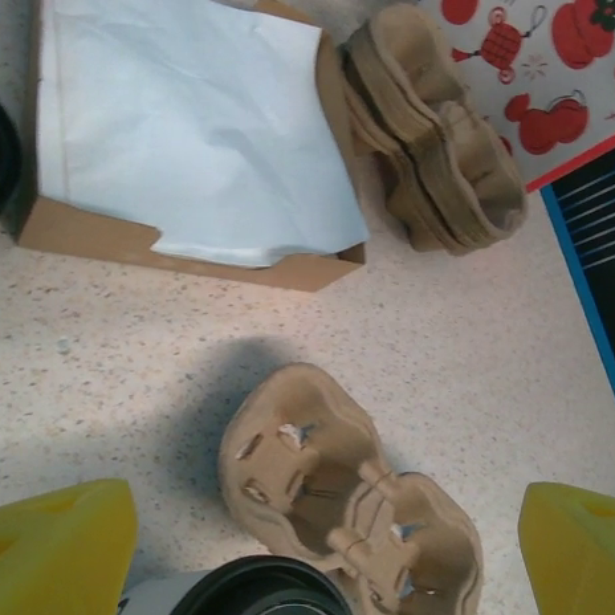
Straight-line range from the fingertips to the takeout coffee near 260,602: 10.2 cm.
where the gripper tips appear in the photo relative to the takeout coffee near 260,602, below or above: Above.
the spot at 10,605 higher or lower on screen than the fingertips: Lower.
